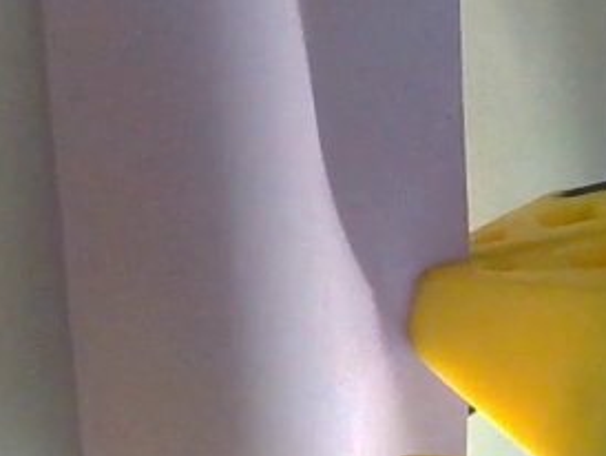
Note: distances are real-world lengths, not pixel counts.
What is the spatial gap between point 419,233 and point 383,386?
0.087 feet

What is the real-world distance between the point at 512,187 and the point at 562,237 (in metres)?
0.043

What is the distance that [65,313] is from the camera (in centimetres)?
11.1

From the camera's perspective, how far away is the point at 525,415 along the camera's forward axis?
14.2 centimetres

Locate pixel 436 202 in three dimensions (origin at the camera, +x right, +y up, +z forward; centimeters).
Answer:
(2.2, 0.5, 15.6)

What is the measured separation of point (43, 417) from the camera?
0.111 m

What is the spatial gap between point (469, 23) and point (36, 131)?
0.100 metres

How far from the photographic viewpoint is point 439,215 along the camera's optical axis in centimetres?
15.7

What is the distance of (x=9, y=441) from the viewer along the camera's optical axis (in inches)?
4.23

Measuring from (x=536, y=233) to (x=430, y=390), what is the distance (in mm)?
34

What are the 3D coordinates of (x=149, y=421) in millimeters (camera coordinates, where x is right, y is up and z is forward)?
(-21, -26, 117)

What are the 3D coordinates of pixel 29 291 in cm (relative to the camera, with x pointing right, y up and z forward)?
(-3.4, -0.8, 10.7)

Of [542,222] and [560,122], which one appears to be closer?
[542,222]

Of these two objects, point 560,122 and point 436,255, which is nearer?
point 436,255

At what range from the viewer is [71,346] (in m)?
0.113

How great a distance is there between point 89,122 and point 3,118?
0.035ft

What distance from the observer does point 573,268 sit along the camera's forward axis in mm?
145

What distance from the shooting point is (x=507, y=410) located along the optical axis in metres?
0.145

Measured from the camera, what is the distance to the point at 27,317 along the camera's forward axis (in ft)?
0.351

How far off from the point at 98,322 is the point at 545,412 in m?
0.070
